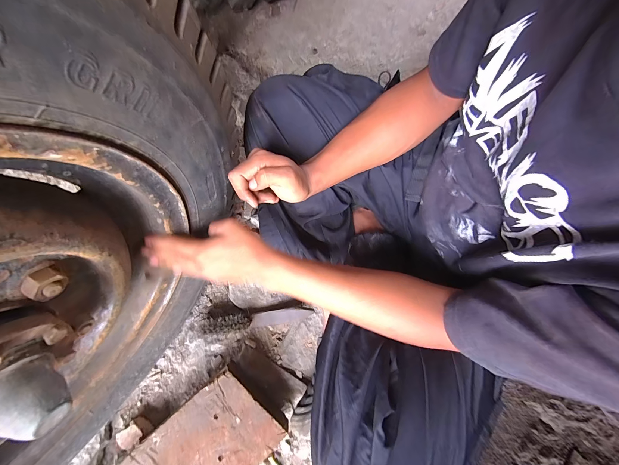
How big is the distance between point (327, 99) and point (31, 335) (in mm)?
455

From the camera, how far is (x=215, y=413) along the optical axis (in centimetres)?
43.9

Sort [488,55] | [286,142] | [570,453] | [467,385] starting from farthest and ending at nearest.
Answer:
[570,453], [286,142], [467,385], [488,55]

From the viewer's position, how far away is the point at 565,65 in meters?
0.21

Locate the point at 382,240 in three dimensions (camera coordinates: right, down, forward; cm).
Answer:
(13.2, 1.4, 47.8)

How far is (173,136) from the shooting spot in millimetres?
254

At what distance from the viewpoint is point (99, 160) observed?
0.22 m

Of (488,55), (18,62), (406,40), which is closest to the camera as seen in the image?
(18,62)

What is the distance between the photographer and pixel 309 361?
548 millimetres

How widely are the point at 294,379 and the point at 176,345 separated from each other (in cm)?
25.9

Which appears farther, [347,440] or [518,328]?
[347,440]

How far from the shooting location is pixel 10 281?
0.728 feet

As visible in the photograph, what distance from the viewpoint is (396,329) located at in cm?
32.5

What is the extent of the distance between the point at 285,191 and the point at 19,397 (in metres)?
0.31

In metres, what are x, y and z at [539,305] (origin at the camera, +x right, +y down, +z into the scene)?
(0.195, 0.062, 0.226)

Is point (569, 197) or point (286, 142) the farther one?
point (286, 142)

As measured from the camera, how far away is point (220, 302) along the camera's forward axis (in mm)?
603

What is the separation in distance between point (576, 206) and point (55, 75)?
36.7 cm

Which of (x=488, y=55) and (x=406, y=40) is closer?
(x=488, y=55)

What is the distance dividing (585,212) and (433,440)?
27.1 cm

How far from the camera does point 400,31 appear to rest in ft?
2.59

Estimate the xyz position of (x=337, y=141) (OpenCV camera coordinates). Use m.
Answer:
(0.042, -0.137, 0.403)

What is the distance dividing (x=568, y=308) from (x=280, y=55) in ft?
2.80
